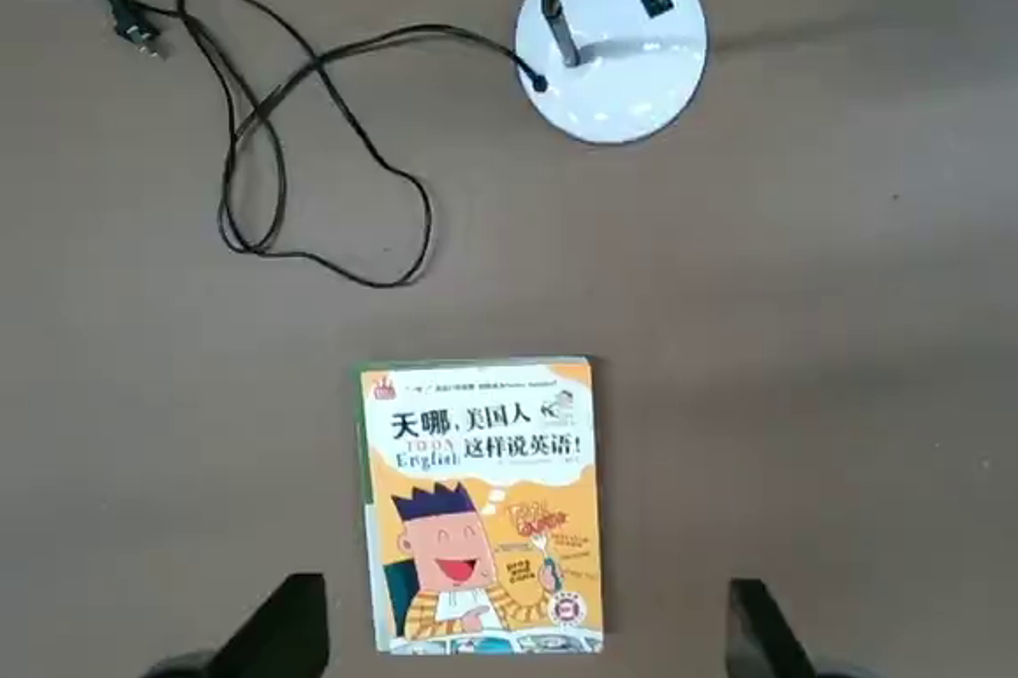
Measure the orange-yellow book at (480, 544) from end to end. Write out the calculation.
Real size ≈ 24.2 cm
Opposite edges: (474, 361), (485, 652)
Size in the image = √((485 − 474)² + (652 − 361)²) = 291 px
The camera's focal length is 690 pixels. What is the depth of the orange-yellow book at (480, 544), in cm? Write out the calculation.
Distance = focal length × real size ÷ size in the image = 690 × 24.2 ÷ 291 = 57.4 cm
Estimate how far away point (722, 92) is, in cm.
51.4
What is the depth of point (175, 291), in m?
0.559
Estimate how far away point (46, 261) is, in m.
0.560
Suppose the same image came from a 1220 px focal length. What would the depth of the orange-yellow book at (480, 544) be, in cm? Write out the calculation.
Distance = focal length × real size ÷ size in the image = 1220 × 24.2 ÷ 291 = 101.5 cm
